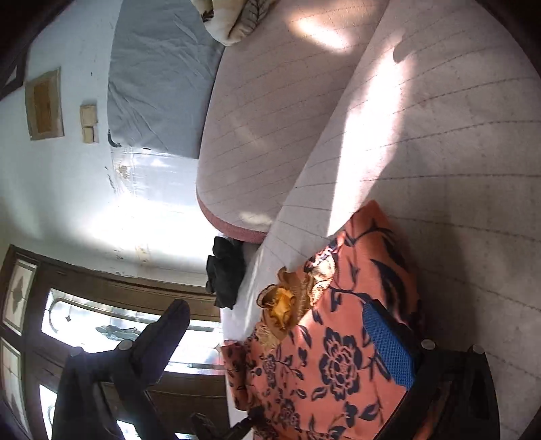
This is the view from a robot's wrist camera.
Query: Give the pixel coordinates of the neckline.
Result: column 284, row 304
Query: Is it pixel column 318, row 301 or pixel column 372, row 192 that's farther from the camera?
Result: pixel column 318, row 301
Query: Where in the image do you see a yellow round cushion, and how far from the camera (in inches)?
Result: not in view
